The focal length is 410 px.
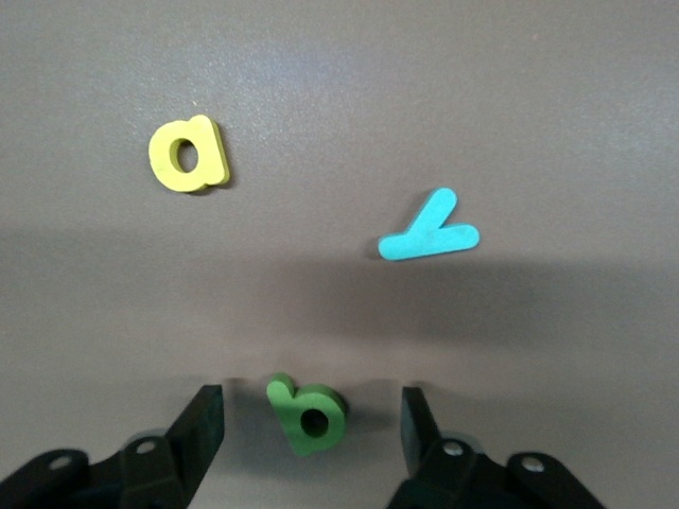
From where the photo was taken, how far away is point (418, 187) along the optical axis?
149 mm

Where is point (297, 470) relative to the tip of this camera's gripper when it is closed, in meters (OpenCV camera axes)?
(-0.007, 0.028, 0.002)

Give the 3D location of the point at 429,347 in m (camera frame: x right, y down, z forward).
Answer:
(0.033, 0.035, 0.157)

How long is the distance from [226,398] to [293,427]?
0.098ft

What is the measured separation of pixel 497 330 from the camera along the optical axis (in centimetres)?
15.5

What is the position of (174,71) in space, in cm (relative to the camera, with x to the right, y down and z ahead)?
(-6.0, -6.7, 14.7)

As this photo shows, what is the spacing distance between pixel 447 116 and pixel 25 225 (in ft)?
0.537

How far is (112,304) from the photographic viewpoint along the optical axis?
0.159 meters

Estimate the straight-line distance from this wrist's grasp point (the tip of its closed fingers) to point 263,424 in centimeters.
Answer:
2.2

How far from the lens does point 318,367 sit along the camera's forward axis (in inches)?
6.29

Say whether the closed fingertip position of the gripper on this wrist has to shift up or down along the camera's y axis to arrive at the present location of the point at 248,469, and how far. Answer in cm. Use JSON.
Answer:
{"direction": "down", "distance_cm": 2.8}

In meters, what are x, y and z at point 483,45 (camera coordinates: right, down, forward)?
(0.049, -0.074, 0.142)

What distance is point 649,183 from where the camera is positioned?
14.6 centimetres

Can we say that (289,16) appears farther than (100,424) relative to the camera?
No

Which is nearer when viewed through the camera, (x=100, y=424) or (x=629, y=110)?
(x=629, y=110)

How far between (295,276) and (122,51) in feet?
0.336

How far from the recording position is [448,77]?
0.144m

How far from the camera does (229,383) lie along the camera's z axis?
0.162 metres

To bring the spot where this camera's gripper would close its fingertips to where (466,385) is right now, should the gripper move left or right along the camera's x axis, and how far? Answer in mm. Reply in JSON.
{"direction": "right", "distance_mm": 59}

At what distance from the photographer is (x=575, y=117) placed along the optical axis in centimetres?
14.4

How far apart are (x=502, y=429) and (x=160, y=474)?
12.4cm

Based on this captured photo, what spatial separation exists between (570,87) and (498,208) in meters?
0.048

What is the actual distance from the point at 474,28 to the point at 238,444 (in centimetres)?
18.1

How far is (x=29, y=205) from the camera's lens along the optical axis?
0.509ft
